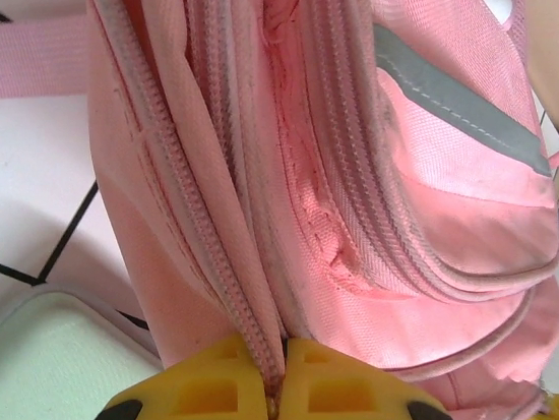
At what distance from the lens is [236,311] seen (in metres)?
0.074

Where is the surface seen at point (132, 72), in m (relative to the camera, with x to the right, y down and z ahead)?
(-0.026, -0.024, 0.069)

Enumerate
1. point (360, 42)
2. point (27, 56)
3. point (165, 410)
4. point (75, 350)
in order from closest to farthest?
point (165, 410), point (360, 42), point (75, 350), point (27, 56)

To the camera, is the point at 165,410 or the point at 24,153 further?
the point at 24,153

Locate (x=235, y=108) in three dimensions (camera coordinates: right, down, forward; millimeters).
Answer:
(-8, -19, 75)

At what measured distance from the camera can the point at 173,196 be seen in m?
0.073

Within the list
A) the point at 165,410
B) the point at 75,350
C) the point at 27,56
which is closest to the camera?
the point at 165,410

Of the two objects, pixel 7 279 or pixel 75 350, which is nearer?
pixel 75 350

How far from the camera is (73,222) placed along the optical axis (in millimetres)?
197

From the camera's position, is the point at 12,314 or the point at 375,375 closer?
the point at 375,375

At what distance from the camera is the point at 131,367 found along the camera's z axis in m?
0.170

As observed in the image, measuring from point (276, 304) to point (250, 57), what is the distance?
0.159 feet

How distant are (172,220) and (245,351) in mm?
31

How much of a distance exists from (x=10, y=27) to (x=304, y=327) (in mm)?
187

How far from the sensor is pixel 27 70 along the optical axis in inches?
7.08

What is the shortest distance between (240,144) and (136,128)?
0.065 ft

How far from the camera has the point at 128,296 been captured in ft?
0.706

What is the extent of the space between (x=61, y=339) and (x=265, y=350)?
0.386ft

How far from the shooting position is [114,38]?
2.70 inches

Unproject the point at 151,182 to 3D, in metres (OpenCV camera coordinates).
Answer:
(-0.025, -0.005, 0.077)

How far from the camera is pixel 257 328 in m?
0.074

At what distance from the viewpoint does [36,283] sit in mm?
188
